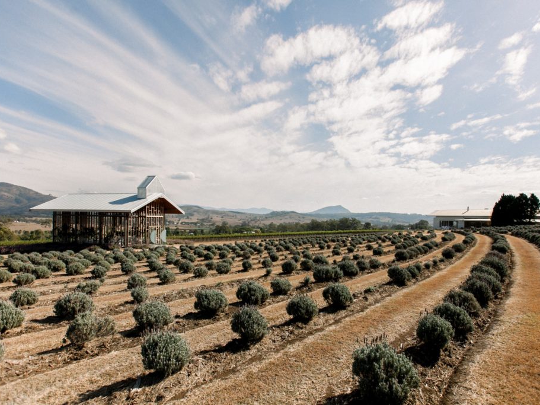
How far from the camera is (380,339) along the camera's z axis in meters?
7.83

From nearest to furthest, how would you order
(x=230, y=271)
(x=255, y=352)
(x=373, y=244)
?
(x=255, y=352) → (x=230, y=271) → (x=373, y=244)

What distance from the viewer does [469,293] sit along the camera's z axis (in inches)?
448

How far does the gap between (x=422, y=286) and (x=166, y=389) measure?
15550 mm

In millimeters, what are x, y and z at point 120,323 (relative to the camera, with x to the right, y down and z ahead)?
(-5808, 4719, 10945)

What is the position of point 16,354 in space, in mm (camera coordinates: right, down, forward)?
(-7357, 4454, 8278)

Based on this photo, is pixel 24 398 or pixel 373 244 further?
pixel 373 244

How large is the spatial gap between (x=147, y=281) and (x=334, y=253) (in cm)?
2324

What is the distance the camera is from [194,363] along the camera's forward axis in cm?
779

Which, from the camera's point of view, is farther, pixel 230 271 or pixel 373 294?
pixel 230 271

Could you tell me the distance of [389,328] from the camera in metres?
10.3

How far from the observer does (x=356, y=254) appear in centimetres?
3421

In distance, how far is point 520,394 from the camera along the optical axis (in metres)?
6.15

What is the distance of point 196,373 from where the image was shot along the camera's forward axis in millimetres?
7324

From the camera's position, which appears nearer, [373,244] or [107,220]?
[107,220]

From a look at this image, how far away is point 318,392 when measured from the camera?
6507mm

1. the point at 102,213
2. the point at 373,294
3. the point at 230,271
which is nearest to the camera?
the point at 373,294

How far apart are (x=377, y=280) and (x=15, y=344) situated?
1808 cm

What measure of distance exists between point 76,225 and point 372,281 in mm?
40338

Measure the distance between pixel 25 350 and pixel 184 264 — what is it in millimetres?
14159

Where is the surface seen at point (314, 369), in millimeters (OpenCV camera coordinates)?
(1203, 4505, 7474)

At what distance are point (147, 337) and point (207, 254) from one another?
83.8 feet

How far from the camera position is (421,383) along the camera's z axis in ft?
22.5
